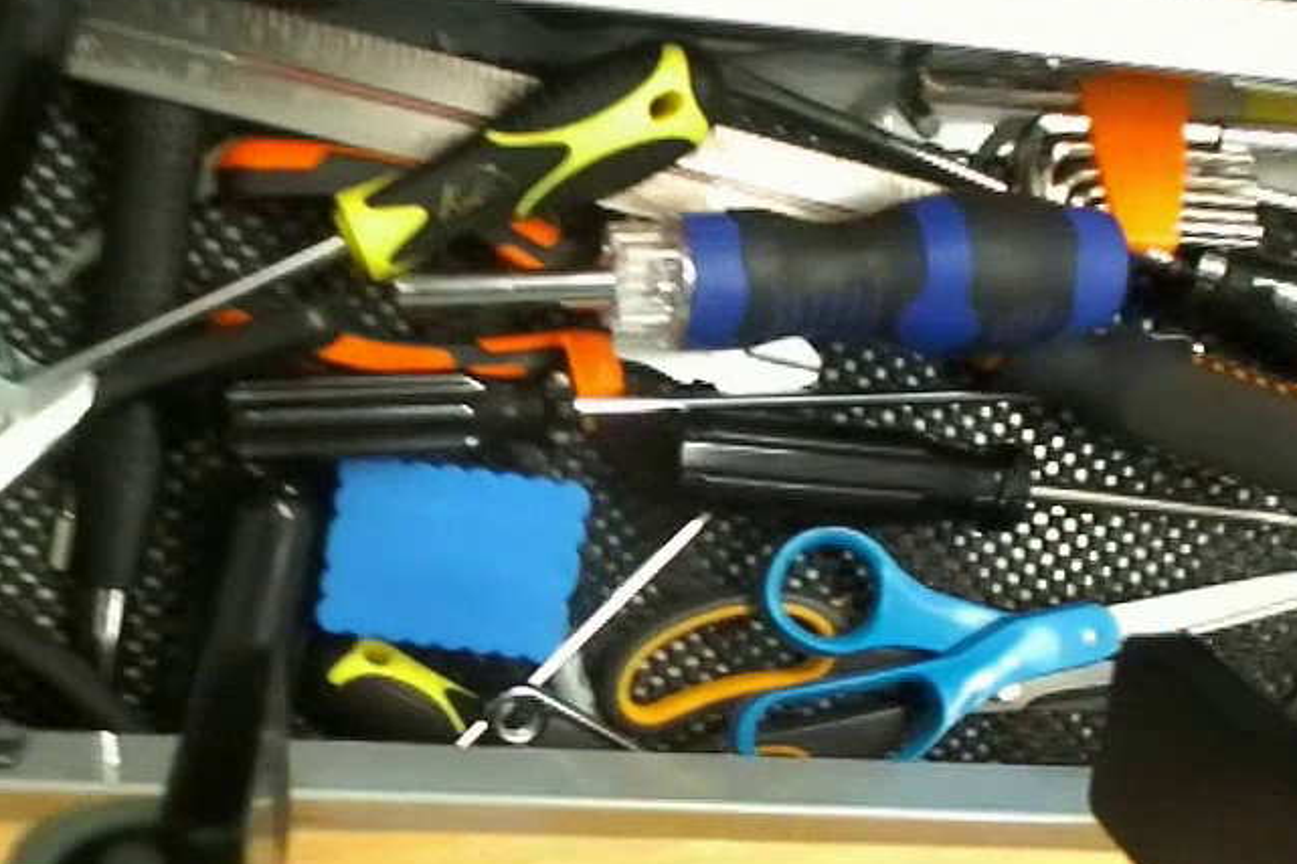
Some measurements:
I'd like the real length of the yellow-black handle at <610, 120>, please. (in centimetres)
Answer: approximately 10.4 centimetres
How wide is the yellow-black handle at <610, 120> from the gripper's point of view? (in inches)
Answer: approximately 1.1 inches
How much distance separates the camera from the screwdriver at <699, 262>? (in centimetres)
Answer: approximately 39.4 centimetres
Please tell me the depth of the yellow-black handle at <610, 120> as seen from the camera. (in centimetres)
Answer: approximately 38.4 centimetres
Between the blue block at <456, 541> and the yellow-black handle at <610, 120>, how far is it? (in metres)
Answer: approximately 0.122 metres
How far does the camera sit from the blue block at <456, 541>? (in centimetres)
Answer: approximately 43.0 centimetres
